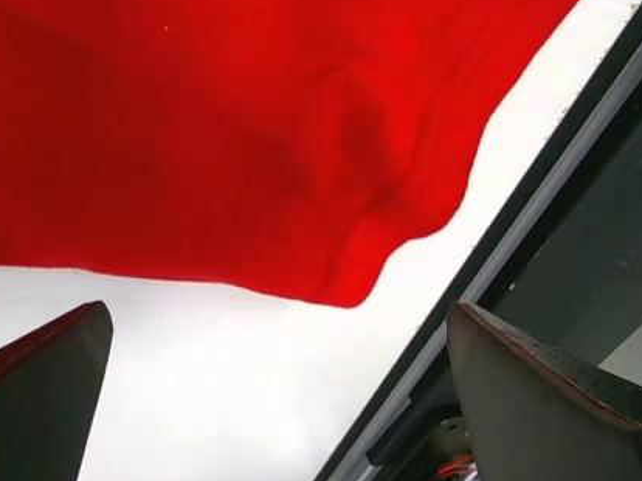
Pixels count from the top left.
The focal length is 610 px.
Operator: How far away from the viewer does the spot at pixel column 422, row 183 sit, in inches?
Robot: It's about 7.9in away.
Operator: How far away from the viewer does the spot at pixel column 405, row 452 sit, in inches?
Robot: It's about 14.8in away.
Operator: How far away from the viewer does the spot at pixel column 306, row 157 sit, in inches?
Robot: It's about 6.9in away.
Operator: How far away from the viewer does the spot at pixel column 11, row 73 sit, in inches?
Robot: It's about 5.0in away.
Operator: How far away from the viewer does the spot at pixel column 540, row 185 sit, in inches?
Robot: It's about 10.0in away.
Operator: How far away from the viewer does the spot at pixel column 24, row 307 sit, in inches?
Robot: It's about 7.0in away.
